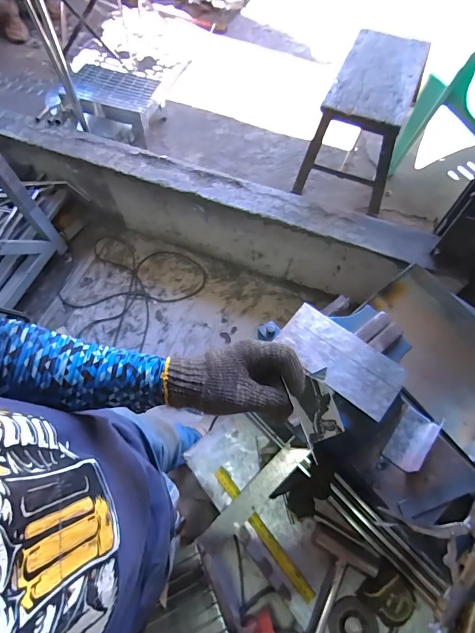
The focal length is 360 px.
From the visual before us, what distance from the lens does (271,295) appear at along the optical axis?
1.52 m

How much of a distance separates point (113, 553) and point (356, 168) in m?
1.51

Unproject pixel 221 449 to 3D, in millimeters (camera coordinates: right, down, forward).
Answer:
(-36, 290, 784)

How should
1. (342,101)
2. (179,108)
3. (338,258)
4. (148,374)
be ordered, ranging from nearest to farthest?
(148,374), (342,101), (338,258), (179,108)

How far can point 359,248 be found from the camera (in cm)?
119.8

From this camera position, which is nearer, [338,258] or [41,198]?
[338,258]

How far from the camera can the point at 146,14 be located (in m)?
1.95

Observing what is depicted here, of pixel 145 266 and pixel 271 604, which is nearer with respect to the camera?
pixel 271 604

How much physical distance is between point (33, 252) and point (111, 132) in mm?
599

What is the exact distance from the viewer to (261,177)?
1455 mm

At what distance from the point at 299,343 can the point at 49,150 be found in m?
1.34

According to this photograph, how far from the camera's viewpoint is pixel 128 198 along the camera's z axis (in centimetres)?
144.5

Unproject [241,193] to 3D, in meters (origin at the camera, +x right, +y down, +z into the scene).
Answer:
(0.014, -0.441, 1.291)

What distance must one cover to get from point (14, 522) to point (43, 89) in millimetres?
2015

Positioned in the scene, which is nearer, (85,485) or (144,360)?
(85,485)

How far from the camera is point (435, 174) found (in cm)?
140.6

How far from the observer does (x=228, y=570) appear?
3.847ft

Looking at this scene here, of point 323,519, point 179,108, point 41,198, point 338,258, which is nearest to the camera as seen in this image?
point 323,519

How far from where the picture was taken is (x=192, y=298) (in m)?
1.54

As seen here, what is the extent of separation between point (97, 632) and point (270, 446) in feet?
1.67

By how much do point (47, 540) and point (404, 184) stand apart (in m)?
1.58

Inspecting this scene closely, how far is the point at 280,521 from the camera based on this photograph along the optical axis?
0.72 m

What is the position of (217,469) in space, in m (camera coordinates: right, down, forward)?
(-0.043, 0.324, 0.765)
